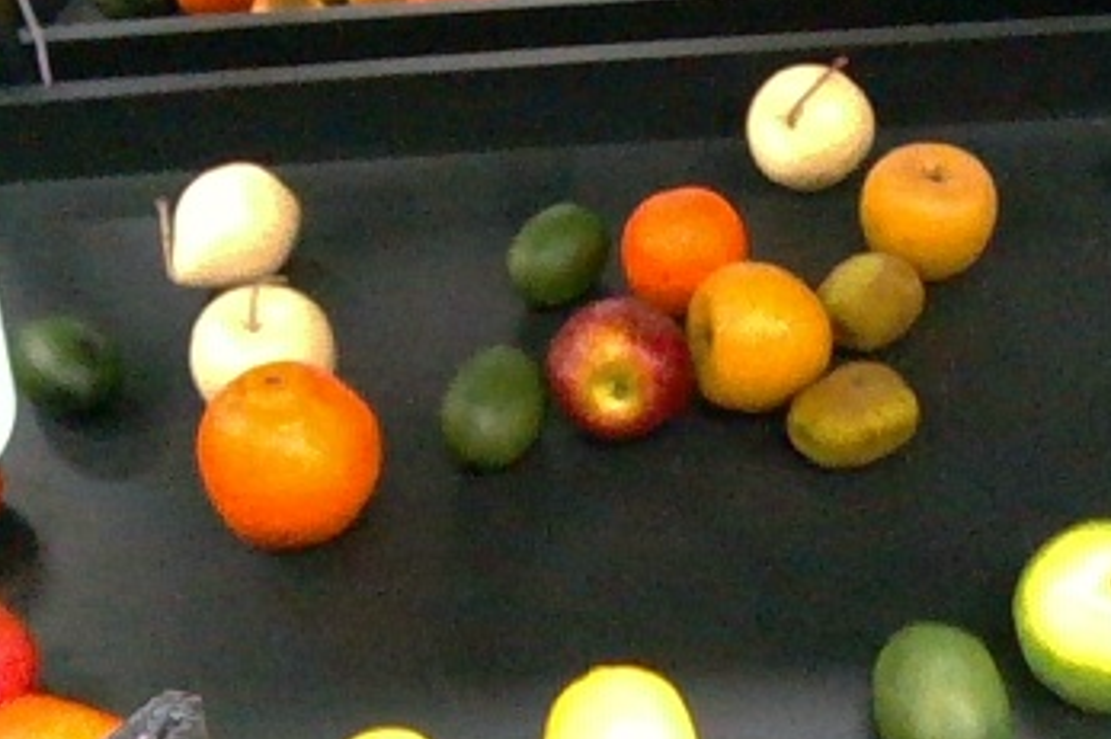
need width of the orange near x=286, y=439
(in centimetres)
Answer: 9.7 cm
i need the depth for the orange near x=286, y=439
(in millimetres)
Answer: 652 mm
